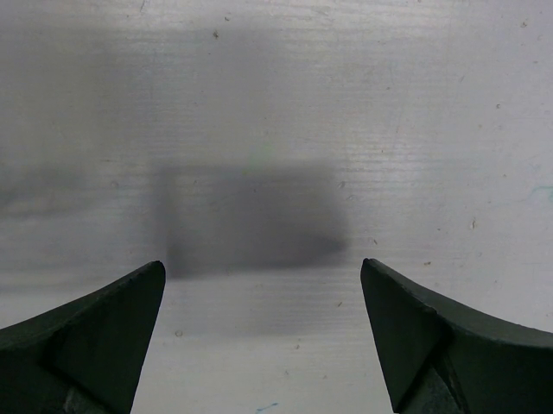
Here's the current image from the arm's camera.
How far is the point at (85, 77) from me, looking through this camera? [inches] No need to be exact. 5 inches.
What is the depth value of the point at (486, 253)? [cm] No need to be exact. Roughly 17 centimetres.
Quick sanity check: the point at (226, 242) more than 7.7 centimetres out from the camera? Yes.
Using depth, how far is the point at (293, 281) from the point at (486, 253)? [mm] 102 millimetres
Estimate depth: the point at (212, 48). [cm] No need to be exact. The camera is 12 centimetres from the point at (212, 48).
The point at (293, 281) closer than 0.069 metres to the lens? No.
